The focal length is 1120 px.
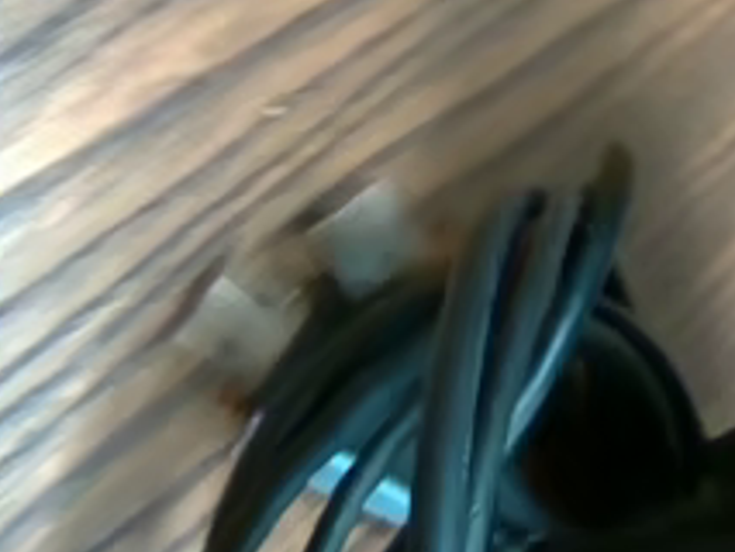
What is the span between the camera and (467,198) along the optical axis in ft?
0.570

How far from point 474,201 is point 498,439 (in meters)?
0.082

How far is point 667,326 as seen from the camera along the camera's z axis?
0.198 metres

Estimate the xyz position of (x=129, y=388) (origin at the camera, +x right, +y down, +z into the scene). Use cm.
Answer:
(-2.9, 1.4, 14.2)

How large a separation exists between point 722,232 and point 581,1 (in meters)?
0.052

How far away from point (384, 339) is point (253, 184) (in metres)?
0.028

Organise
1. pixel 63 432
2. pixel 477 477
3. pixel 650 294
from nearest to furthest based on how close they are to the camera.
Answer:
pixel 477 477 → pixel 63 432 → pixel 650 294

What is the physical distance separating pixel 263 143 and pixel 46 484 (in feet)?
0.174

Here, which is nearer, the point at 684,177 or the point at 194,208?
the point at 194,208

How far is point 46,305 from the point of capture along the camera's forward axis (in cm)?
13.7

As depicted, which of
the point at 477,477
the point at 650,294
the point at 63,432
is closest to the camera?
the point at 477,477

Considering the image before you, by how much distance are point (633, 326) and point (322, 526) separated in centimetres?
5.7

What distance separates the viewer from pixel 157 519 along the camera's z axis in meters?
0.142

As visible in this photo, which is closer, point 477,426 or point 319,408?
point 477,426

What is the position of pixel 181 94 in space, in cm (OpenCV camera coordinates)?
(-2.4, -2.3, 14.9)

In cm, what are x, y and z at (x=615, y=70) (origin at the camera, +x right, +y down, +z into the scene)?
(4.3, -3.5, 19.4)

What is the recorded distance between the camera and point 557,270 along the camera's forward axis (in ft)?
0.378

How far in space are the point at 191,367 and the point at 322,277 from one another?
0.91 inches

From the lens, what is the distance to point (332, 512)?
0.449 feet

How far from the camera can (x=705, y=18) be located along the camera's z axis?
20.9cm

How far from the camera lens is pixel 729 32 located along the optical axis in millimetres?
212

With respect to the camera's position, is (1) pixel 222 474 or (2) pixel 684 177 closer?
(1) pixel 222 474

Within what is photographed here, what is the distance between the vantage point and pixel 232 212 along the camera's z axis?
15.1cm
